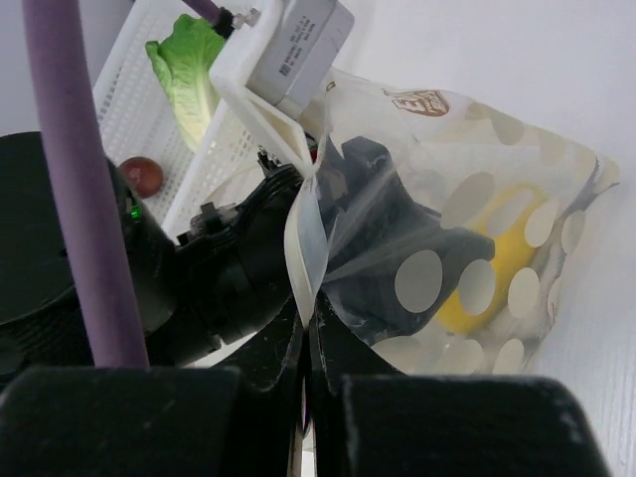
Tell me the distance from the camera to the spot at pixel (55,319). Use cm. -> 10.2 cm
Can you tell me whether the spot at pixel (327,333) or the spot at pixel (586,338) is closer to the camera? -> the spot at pixel (327,333)
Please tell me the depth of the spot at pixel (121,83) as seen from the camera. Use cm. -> 54.0 cm
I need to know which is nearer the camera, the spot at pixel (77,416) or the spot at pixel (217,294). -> the spot at pixel (77,416)
